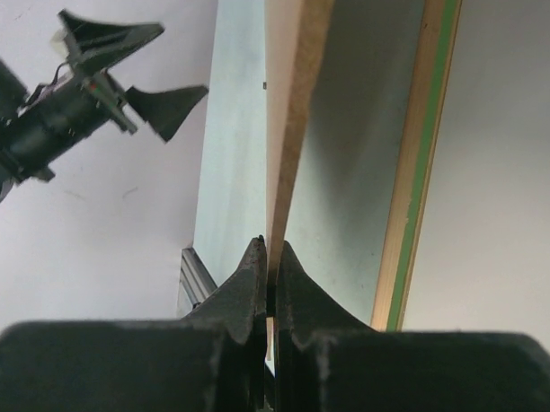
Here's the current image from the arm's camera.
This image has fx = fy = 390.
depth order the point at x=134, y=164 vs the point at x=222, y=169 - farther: point at x=134, y=164
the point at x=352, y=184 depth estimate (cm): 30.3
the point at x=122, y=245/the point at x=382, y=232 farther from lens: point at x=122, y=245
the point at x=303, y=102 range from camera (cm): 7.0
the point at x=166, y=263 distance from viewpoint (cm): 82.7
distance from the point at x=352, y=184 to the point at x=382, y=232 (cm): 5.0
